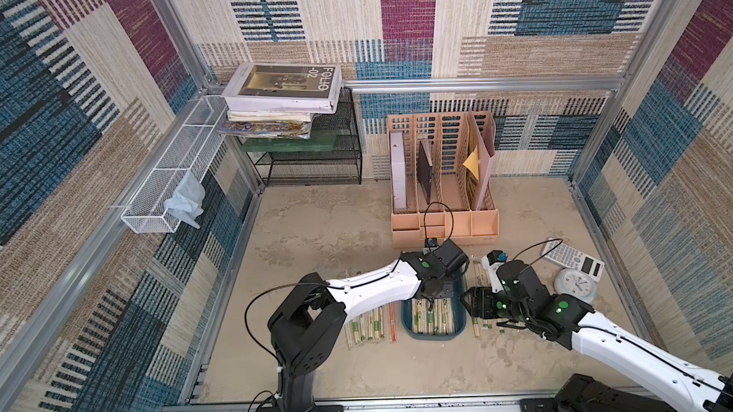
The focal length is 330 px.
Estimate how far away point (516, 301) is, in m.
0.634
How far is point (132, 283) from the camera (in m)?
0.700
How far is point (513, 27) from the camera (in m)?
0.859
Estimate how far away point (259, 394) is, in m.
0.721
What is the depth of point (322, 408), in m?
0.767
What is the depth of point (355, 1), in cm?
79.9
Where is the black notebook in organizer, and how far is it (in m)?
(425, 176), 1.085 m
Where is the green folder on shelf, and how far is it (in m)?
(314, 143), 0.964 m
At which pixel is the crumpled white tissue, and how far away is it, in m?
(185, 204), 0.673 m
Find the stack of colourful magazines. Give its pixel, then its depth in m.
(265, 124), 0.839 m
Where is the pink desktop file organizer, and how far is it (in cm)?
(440, 188), 119.1 cm
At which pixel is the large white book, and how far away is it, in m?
(291, 88), 0.850 m
